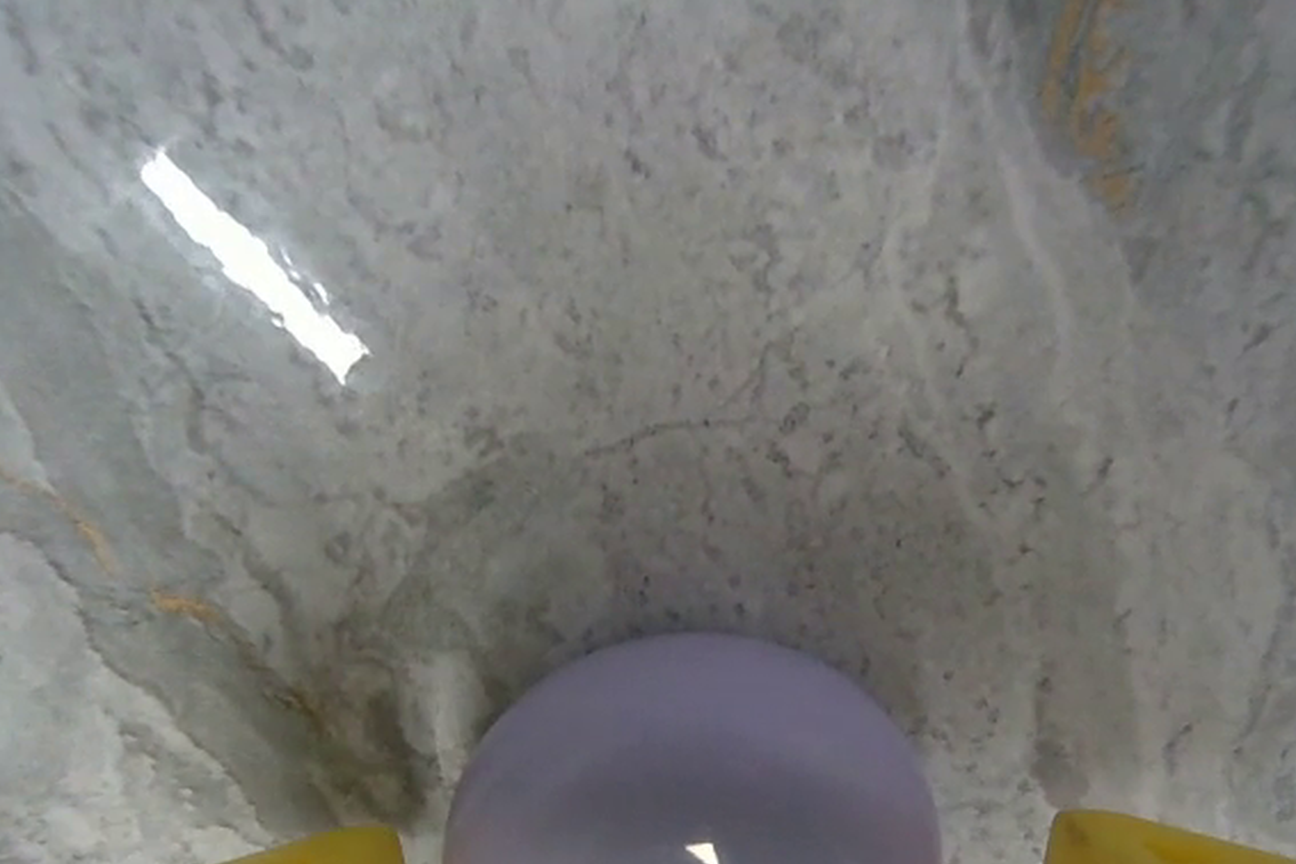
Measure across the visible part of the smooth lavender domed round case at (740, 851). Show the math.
Real span ≈ 4.5 cm
Edges: (446, 851), (938, 851)
Span in pixels = 938 - 446 = 492 px
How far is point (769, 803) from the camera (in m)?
0.074
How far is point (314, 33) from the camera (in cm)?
6.8
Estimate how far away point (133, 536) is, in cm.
8.4
